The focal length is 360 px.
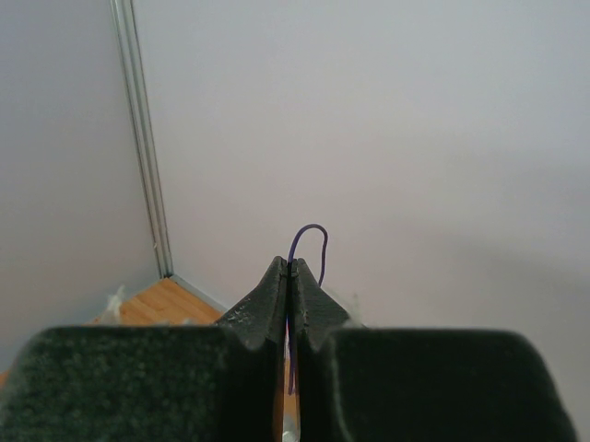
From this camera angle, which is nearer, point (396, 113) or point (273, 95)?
point (396, 113)

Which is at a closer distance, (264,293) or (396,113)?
(264,293)

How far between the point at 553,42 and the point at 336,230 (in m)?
0.370

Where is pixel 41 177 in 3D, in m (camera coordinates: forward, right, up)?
(0.715, -0.507, 0.083)

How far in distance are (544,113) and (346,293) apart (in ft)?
1.320

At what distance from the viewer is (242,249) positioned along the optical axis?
2.599 feet

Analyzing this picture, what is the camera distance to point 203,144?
748 millimetres

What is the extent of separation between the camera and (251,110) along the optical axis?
63.1 cm

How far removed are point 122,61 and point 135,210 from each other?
1.160 ft

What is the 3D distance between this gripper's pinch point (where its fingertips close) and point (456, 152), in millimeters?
374

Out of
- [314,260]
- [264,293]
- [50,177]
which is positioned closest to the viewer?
[264,293]

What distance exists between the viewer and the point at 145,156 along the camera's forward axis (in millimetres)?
872

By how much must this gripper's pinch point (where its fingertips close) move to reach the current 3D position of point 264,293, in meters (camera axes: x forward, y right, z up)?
(-0.045, -0.002, -0.002)

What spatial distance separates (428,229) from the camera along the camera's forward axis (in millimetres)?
504

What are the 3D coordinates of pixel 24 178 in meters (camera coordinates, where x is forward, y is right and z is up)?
(0.691, -0.523, 0.079)

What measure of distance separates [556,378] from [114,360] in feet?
1.979

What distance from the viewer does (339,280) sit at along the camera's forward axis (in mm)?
643

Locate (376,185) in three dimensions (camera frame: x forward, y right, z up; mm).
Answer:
(529, 124, 49)

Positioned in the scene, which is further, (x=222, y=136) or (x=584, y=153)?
(x=222, y=136)

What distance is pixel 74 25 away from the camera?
2.232 feet

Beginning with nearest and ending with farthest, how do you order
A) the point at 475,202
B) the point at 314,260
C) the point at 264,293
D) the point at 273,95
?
the point at 264,293 → the point at 475,202 → the point at 273,95 → the point at 314,260

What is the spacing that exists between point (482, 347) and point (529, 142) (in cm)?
44.4

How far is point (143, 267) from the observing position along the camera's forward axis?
989 mm

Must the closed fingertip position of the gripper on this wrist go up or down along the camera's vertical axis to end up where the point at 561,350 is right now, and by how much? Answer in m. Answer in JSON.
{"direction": "down", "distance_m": 0.149}

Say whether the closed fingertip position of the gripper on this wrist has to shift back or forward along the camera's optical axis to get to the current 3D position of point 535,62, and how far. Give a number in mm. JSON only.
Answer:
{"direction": "forward", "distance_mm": 215}

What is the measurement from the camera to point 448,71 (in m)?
0.417

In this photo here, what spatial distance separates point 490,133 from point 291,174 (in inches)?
12.41
